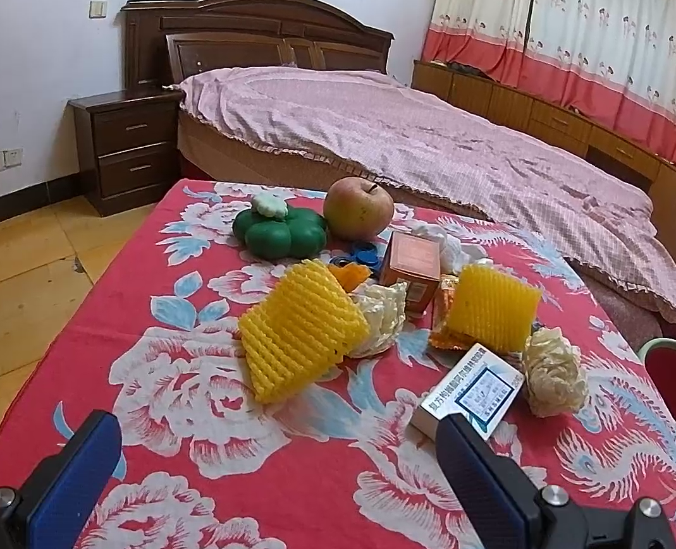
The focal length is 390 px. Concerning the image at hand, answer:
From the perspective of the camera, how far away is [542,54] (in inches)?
103.30

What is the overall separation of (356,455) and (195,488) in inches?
3.68

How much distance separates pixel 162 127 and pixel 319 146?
32.57 inches

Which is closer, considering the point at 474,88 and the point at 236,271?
the point at 236,271

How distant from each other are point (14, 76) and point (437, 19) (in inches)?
131.67

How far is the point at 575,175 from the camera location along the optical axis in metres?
1.422

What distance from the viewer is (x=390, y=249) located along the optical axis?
1.070ft

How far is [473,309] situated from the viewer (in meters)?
0.285

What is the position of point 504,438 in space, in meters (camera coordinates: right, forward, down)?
(0.118, 0.234, 0.108)

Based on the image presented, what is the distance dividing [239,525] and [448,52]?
373.2 cm

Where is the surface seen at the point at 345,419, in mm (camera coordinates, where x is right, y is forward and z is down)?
(6, 230, 89)

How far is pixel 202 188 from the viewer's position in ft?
1.618

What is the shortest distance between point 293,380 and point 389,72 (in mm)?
3332

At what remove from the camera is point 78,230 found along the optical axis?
52.78 inches

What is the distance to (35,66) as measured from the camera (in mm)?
1138

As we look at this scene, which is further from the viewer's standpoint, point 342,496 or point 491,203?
point 491,203

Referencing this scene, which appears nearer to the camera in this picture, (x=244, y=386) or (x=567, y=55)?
(x=244, y=386)

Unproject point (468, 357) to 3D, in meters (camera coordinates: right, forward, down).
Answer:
(0.096, 0.268, 0.058)

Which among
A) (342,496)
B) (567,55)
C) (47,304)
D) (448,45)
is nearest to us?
(342,496)

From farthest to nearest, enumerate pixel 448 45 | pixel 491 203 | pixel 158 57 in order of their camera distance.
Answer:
pixel 448 45
pixel 158 57
pixel 491 203

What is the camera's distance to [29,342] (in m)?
0.831

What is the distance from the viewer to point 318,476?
0.634ft

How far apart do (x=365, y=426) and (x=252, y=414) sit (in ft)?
0.230
